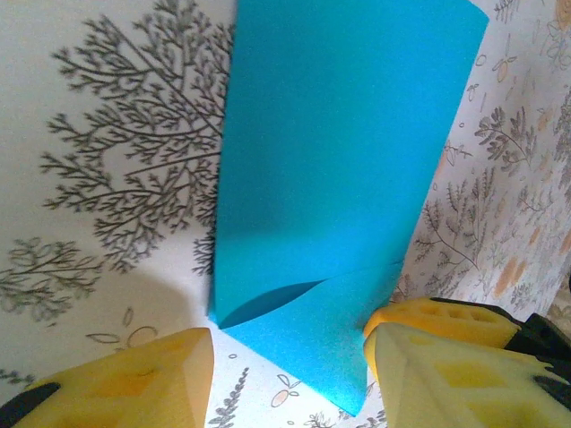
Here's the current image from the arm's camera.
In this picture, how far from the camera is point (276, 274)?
Roughly 11.1 centimeters
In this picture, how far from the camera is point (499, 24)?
Roughly 14.9 centimeters
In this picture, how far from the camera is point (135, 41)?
Roughly 6.5 centimeters
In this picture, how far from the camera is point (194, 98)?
Roughly 7.6 centimeters
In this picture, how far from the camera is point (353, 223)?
Roughly 12.7 centimeters
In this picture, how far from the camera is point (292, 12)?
Roughly 8.3 centimeters
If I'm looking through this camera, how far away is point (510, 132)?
Roughly 19.7 centimeters
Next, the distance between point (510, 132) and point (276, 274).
Roughly 17.1 centimeters
